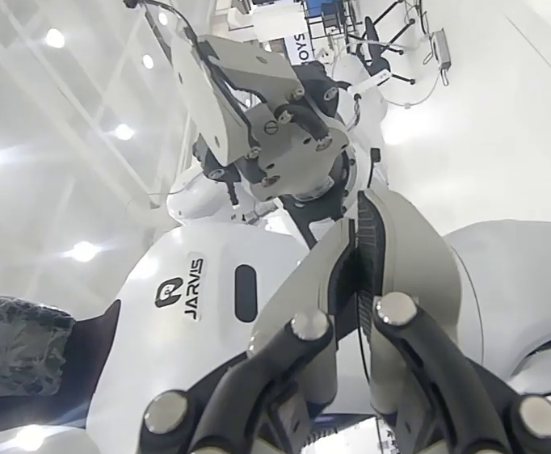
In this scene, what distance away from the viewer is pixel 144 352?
409 mm

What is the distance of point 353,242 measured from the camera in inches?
4.53

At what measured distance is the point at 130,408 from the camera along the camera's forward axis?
1.323ft

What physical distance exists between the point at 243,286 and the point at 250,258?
1.60 inches

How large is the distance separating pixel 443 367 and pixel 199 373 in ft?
1.120

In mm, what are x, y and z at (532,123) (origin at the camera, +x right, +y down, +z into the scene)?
(1183, -482, 1562)

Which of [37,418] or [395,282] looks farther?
[37,418]

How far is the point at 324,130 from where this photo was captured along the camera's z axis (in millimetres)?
209

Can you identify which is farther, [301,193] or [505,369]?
[505,369]

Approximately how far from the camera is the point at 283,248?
488mm

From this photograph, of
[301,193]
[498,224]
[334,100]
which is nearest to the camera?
[334,100]

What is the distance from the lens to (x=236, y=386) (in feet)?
0.251

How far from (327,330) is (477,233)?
486 millimetres

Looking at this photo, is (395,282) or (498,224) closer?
(395,282)

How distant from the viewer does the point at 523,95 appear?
5.230 ft

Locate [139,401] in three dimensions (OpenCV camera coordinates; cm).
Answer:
(-12.8, 16.8, 39.7)

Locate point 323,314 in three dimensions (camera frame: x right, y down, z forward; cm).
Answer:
(1.2, 1.9, 8.7)

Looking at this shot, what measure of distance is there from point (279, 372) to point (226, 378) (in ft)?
0.035

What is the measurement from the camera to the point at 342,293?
0.108 meters

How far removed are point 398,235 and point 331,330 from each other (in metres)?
0.033

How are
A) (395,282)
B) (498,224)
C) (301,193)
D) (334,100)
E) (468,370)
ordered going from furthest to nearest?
(498,224)
(301,193)
(334,100)
(395,282)
(468,370)

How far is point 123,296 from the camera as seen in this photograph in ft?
1.572
